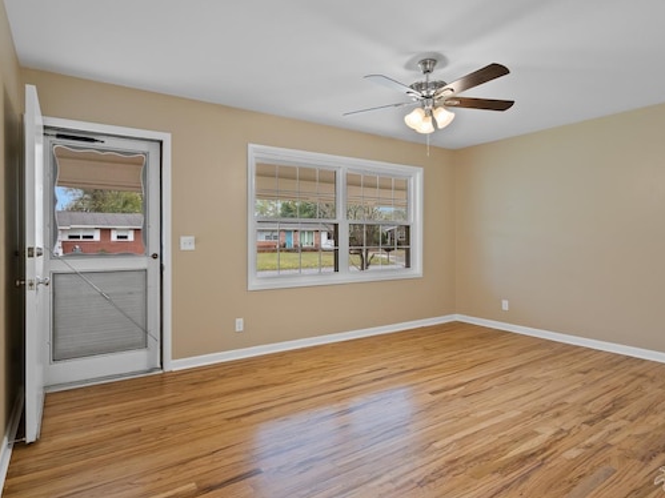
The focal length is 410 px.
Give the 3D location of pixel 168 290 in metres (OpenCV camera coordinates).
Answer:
(-1.46, 0.37, 3.63)

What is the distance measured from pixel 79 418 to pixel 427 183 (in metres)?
4.54

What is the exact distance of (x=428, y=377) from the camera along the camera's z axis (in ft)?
11.6

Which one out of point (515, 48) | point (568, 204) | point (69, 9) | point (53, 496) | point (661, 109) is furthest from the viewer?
point (568, 204)

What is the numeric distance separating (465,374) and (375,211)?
7.60ft

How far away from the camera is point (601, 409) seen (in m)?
2.89

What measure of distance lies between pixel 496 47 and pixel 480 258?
10.9 feet

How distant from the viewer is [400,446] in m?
2.37

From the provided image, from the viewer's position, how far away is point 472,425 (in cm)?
264

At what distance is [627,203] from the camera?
4150mm

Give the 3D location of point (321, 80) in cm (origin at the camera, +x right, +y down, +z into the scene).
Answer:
(-9, -137, 330)

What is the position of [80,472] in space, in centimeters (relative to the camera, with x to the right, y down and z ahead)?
(-128, 114, 210)

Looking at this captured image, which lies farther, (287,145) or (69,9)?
(287,145)

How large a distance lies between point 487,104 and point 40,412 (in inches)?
144

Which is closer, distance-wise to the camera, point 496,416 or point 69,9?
point 69,9

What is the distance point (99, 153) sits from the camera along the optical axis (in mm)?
3393

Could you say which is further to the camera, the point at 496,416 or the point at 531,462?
the point at 496,416

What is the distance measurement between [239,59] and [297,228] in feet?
6.53

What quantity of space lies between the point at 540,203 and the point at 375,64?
9.76 ft

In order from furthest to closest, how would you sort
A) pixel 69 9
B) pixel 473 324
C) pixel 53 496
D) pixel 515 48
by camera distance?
pixel 473 324 > pixel 515 48 > pixel 69 9 > pixel 53 496

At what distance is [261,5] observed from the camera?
2.25 metres

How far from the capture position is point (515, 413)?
2.82 m

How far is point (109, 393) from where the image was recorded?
314cm
